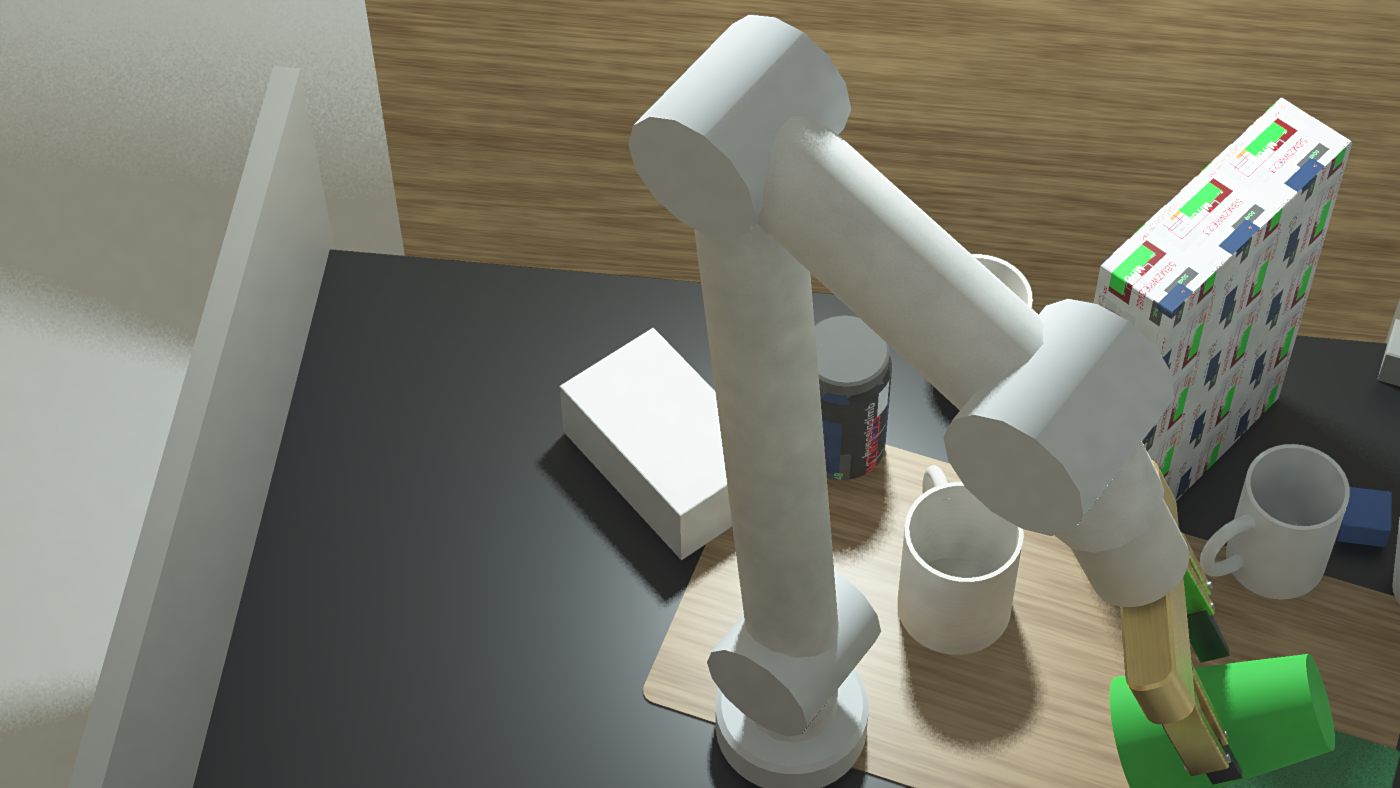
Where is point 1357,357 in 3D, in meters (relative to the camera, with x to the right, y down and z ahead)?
(0.495, -0.027, 2.018)

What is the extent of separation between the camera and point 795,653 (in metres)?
1.699

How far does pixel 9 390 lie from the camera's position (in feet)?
9.057

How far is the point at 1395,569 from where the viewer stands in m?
1.873

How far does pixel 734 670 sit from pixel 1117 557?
0.434 metres

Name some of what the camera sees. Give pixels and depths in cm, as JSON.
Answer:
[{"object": "block", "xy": [1366, 518], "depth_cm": 190.8}, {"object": "mug", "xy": [1272, 543], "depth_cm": 184.2}]

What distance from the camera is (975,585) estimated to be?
1795 millimetres

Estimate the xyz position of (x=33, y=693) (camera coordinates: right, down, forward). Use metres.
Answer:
(-0.635, 0.285, 2.554)

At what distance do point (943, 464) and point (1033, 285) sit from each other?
19.76 inches

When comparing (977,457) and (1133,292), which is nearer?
(977,457)

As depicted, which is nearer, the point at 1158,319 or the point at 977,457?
the point at 977,457

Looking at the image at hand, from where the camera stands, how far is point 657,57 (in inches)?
88.12

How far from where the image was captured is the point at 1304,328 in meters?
2.429

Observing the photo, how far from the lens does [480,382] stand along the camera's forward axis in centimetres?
201.1

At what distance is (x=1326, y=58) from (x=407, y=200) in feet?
2.704

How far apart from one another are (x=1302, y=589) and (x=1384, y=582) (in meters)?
0.064

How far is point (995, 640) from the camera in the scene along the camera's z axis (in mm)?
1874

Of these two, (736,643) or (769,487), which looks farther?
(736,643)
